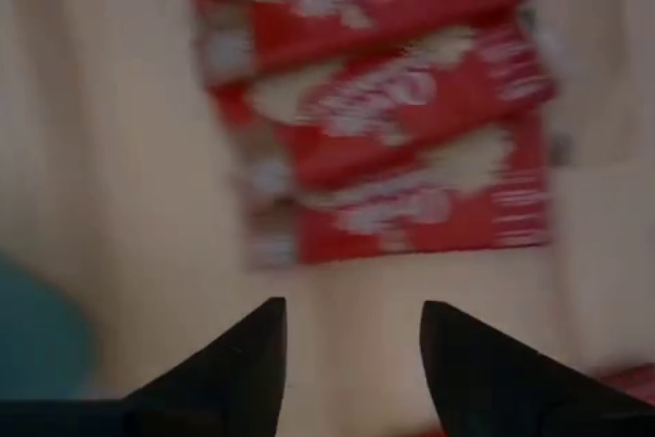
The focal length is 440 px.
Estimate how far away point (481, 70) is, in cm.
20.3
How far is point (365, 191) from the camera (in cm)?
21.8
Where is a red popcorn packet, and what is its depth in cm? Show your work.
Position in the image: (327, 124)
Opposite edges: (236, 151), (540, 65)
Span in the image = √((540 − 236)² + (151 − 65)²) = 316 px
Real span ≈ 14.7 cm
Distance from the camera = focal length × real span ÷ span in the image = 440 × 14.7 ÷ 316 = 20.5 cm
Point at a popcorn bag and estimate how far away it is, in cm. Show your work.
Position in the image: (463, 200)
Opposite edges: (301, 198), (546, 178)
Span in the image = √((546 − 301)² + (198 − 178)²) = 246 px
Real span ≈ 12.2 cm
Distance from the camera = focal length × real span ÷ span in the image = 440 × 12.2 ÷ 246 = 21.8 cm
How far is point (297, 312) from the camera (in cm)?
24.8
